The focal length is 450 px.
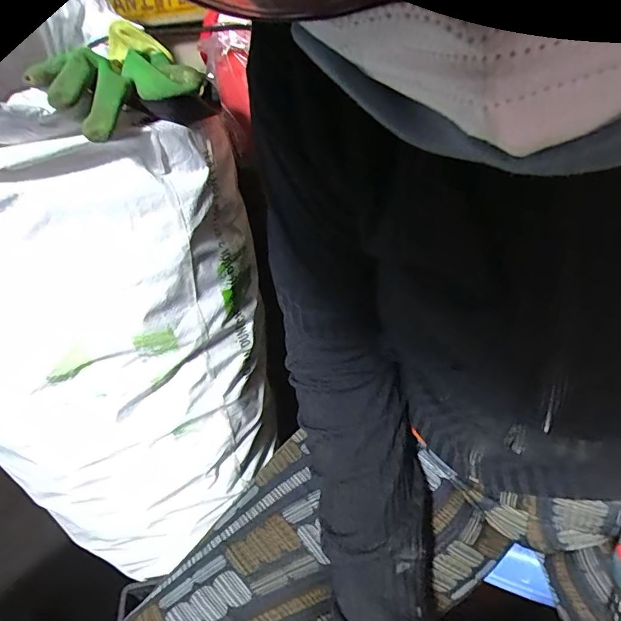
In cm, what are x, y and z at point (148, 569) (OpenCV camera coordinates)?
(-21.9, 35.0, 60.2)

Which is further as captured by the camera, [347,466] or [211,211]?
[211,211]

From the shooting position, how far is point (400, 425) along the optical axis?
0.372 meters

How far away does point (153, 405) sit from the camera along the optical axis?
49.6cm

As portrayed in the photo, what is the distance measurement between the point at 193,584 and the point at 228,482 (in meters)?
0.220

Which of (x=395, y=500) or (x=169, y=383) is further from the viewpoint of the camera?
(x=169, y=383)

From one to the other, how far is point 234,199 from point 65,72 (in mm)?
220

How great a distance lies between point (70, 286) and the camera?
0.468 m

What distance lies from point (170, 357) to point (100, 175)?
19.5 cm

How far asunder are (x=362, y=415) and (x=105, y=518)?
0.381 metres

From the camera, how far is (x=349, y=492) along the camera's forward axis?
34.3cm

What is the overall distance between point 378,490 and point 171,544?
1.173 ft

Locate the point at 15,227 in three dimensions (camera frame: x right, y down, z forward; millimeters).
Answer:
(-253, -72, 382)

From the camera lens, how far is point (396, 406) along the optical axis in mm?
375

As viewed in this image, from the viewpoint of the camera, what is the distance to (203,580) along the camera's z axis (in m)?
0.357

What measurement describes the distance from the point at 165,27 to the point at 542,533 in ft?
2.889

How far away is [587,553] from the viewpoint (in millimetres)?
350

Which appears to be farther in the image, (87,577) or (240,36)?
(87,577)

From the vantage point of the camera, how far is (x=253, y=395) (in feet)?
1.981

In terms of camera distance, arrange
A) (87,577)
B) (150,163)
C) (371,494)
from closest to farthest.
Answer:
(371,494)
(150,163)
(87,577)

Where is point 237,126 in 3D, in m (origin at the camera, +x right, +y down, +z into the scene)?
(-0.095, -0.239, 0.579)

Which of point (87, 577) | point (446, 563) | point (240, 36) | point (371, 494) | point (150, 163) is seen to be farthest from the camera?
point (87, 577)

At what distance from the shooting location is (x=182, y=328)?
0.482 metres
